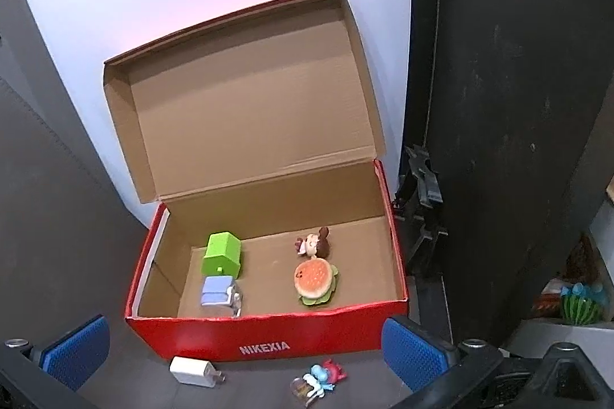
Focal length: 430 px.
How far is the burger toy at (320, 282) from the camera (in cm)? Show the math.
Physical size ≈ 5.5 cm
Opposite edges: (293, 282), (337, 282)
Apparent size = 337 − 293 = 44 px
Depth = focal length × physical size / apparent size = 430 × 5.5 / 44 = 53.8 cm
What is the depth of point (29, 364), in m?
0.076
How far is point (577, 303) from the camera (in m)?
0.256
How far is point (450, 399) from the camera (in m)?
0.065
